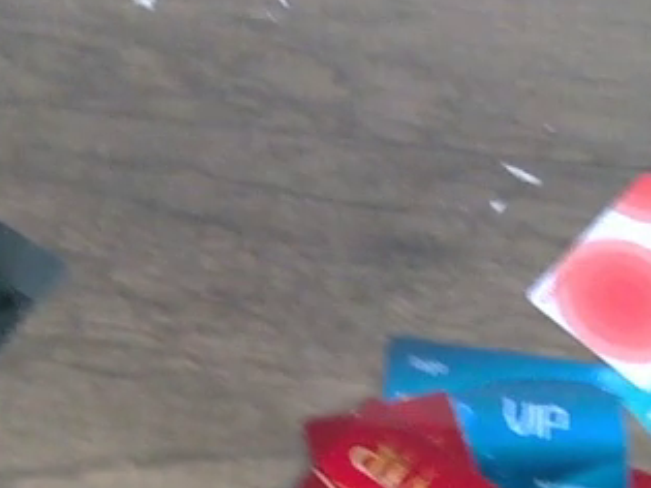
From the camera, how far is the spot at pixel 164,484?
It's roughly 26.3 cm from the lens.
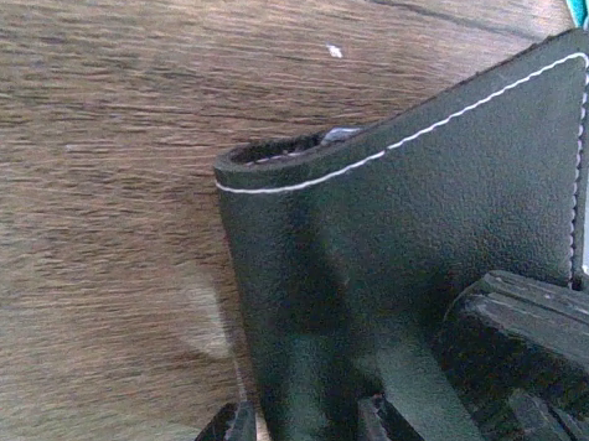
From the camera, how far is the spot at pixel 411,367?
It's roughly 8.9 cm from the lens.
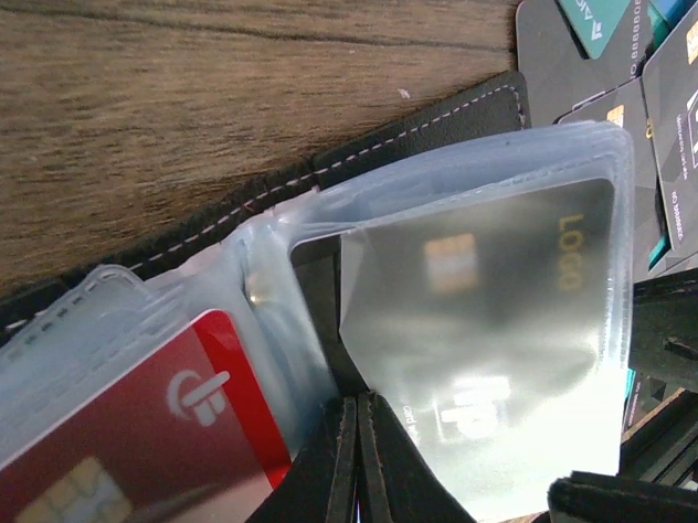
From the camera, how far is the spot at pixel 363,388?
It's roughly 8.7 cm from the lens.
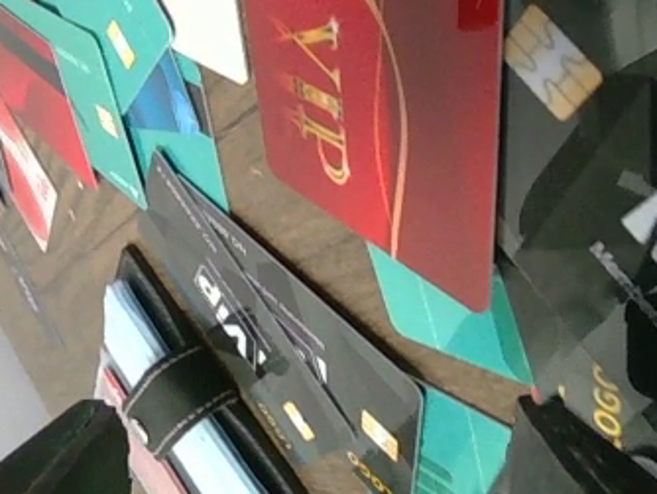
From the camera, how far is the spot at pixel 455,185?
It's roughly 10.5 cm from the lens.
